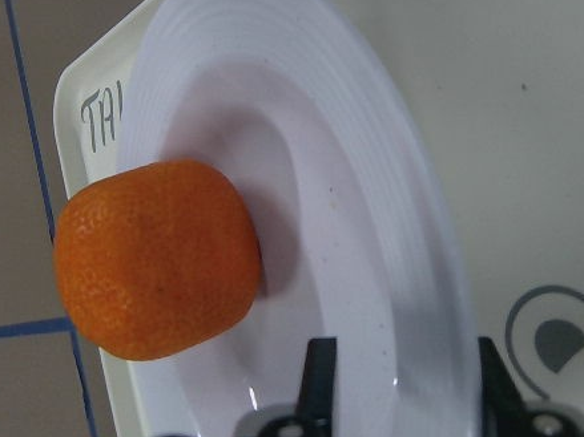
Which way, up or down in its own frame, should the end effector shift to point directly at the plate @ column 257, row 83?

up

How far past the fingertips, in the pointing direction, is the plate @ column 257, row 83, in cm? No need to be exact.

6

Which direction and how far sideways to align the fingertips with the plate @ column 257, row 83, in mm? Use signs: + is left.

+44

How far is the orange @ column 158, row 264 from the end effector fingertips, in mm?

101

